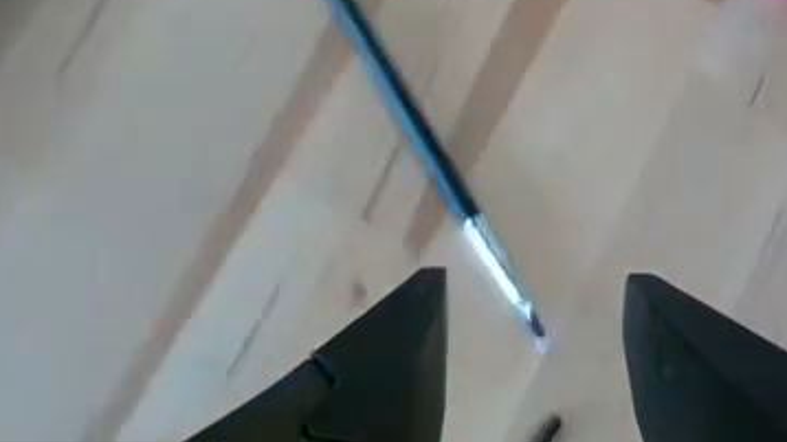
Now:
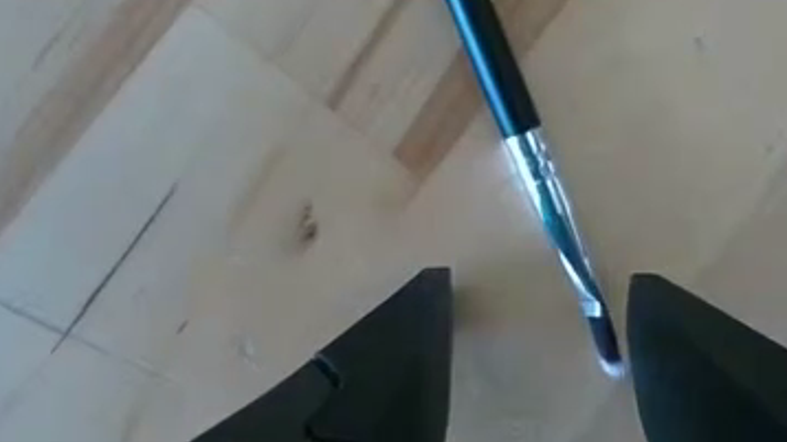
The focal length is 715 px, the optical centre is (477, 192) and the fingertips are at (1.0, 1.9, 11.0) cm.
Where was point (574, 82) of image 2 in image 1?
[495, 188]
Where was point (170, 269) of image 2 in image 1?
[285, 325]
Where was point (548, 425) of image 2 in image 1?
[509, 383]
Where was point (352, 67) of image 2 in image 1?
[372, 198]
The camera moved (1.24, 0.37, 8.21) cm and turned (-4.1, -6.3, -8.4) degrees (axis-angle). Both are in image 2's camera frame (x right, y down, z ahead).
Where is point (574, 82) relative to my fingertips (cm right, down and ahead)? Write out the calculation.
Match in image 1: (495, 188)
Lens distortion: small
Without the rotation = (495, 188) rotated by (4.1, 6.3, 8.4) degrees = (578, 145)
Disparity in y = 145 - 82 = 63 px
Pixels from centre = 145 - 192 = -47 px
Depth = (focal length × move down - pixels from centre × move ahead) / disparity = (715 × 0.37 - (-47) × 8.21) / 63 = (264.55 - (-385.87)) / 63 = 650.42 / 63 = 10.3 cm
Right of the camera = (x - centre x) × depth / focal length = (574 - 477) × 10.3 / 715 = 1.4 cm
Down from the camera = (y - centre y) × depth / focal length = (82 - 192) × 10.3 / 715 = -1.6 cm
From the fingertips = (right, down, depth) - fingertips = (1.4, -1.6, 10.3) - (1.0, 1.9, 11.0) = (0.4, -3.5, -0.7) cm
Is that point where the fingertips would close? no
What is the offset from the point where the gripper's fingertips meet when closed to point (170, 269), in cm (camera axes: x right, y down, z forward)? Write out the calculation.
Match in image 1: (285, 325)
Lens distortion: small
Without the rotation = (285, 325) rotated by (4.1, 6.3, 8.4) degrees = (355, 248)
Disparity in x = 355 - 170 = 185 px
Pixels from centre = 355 - 477 = -122 px
Depth = (focal length × move right - pixels from centre × move ahead) / disparity = (715 × 1.24 - (-122) × 8.21) / 185 = (886.6 - (-1001.62)) / 185 = 1888.22 / 185 = 10.2 cm
Right of the camera = (x - centre x) × depth / focal length = (170 - 477) × 10.2 / 715 = -4.4 cm
Down from the camera = (y - centre y) × depth / focal length = (269 - 192) × 10.2 / 715 = 1.1 cm
From the fingertips = (right, down, depth) - fingertips = (-4.4, 1.1, 10.2) - (1.0, 1.9, 11.0) = (-5.4, -0.8, -0.8) cm
Is that point where the fingertips would close? no
